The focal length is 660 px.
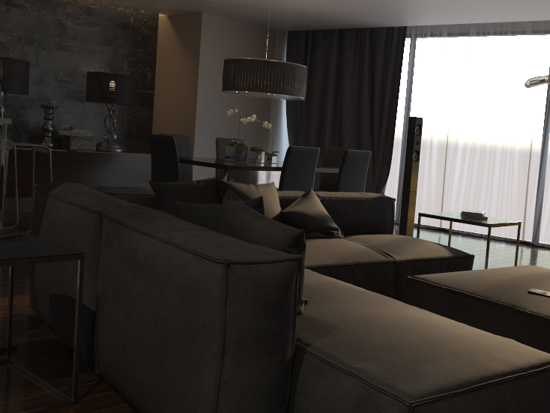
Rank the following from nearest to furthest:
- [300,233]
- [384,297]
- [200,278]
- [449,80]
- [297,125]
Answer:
1. [200,278]
2. [300,233]
3. [384,297]
4. [449,80]
5. [297,125]

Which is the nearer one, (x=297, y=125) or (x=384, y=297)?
(x=384, y=297)

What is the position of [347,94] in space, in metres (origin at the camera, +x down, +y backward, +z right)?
(-1.51, -8.82, 0.97)

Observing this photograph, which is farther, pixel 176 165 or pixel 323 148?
pixel 323 148

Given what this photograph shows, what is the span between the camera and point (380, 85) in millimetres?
8480

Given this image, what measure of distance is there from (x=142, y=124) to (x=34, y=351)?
631cm

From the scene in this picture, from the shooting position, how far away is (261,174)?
6456 mm

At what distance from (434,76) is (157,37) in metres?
3.76

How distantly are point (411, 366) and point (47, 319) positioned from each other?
6.85ft

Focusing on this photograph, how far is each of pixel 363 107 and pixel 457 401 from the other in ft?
23.4

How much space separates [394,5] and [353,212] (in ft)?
10.6

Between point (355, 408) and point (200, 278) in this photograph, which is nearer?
point (355, 408)

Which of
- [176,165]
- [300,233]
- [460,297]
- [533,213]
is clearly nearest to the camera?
[300,233]

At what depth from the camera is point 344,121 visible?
8.85m

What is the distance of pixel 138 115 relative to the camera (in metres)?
9.09

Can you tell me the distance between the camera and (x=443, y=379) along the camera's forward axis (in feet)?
5.96

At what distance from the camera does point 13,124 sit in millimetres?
8047

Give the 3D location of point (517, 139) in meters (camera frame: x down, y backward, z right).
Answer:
(-0.79, -7.42, 2.83)

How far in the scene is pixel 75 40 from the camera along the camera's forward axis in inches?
330

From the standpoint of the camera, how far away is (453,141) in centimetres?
802

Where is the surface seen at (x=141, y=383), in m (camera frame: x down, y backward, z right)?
(0.59, -2.28, -0.44)

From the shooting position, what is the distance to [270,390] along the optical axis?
2.01 meters

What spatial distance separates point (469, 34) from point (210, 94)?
3.36 m
